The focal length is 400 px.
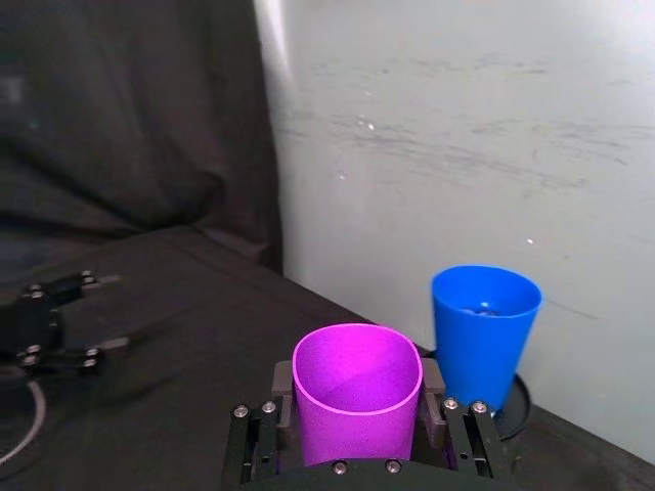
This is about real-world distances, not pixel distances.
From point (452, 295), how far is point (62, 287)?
0.347 metres

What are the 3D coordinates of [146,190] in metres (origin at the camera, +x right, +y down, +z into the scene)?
(-0.330, -0.102, 0.736)

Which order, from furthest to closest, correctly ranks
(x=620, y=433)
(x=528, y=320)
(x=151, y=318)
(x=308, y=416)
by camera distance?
1. (x=620, y=433)
2. (x=151, y=318)
3. (x=528, y=320)
4. (x=308, y=416)

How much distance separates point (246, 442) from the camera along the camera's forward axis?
0.130 metres

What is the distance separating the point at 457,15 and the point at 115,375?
2.118ft

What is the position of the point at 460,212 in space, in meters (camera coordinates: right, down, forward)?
(0.223, -0.057, 0.675)

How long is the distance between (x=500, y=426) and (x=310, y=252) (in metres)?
0.814

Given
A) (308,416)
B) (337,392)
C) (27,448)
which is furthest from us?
(27,448)

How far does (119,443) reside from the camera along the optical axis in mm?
361

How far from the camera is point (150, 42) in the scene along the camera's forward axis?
0.635 m

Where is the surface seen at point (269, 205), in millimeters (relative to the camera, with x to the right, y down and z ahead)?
(-121, -87, 856)

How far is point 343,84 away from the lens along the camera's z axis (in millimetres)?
776

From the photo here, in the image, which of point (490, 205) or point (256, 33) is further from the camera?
point (256, 33)

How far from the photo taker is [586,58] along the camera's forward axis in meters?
0.476

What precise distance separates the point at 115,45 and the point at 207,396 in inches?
21.36

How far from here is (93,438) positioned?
368mm

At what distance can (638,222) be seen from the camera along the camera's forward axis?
491mm

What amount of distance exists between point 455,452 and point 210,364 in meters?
0.376

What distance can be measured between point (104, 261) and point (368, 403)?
66.6 cm

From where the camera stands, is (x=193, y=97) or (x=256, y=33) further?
(x=256, y=33)

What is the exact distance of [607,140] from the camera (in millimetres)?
487

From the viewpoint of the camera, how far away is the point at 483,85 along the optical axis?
1.893 feet
